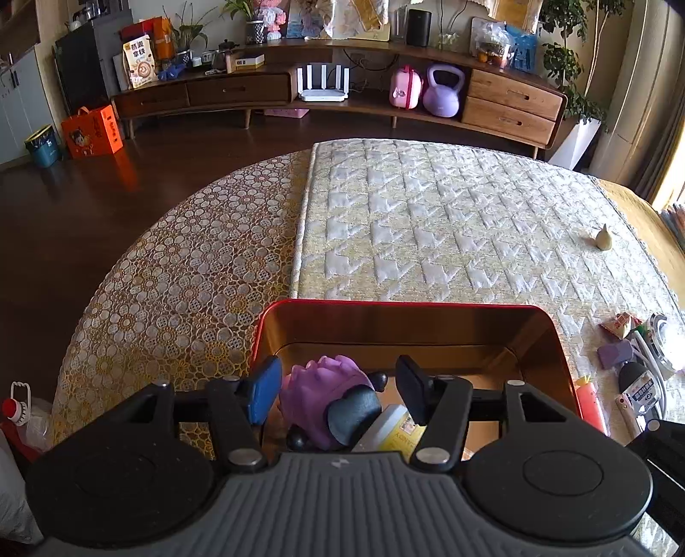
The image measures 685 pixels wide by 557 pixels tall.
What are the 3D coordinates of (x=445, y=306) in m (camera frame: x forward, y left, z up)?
(0.180, -0.062, -0.012)

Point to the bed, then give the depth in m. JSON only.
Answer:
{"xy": [449, 223], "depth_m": 0.327}

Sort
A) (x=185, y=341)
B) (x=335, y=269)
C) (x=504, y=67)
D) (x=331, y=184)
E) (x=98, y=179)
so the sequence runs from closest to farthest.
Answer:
(x=185, y=341) < (x=335, y=269) < (x=331, y=184) < (x=504, y=67) < (x=98, y=179)

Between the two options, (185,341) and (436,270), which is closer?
(185,341)

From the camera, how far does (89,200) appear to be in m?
1.216

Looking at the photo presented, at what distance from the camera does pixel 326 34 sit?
4.105ft

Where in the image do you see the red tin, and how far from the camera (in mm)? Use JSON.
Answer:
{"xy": [406, 319], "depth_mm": 192}

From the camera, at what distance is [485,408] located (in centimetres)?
8.6

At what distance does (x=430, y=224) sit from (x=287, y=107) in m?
1.429

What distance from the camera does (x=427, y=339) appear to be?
0.701ft

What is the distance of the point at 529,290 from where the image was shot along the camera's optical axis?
270 mm

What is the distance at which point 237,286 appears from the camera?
27.1 centimetres

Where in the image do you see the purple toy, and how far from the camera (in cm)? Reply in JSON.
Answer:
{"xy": [325, 394], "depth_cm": 15.1}

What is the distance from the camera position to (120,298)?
25.7 cm

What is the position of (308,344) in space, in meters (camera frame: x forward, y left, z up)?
(0.213, 0.020, -0.040)

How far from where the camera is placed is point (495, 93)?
3.858 feet

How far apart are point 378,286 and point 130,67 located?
6.549 feet

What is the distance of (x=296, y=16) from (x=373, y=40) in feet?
1.450

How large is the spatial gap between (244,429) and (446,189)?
365 mm

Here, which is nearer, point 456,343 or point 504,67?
point 456,343
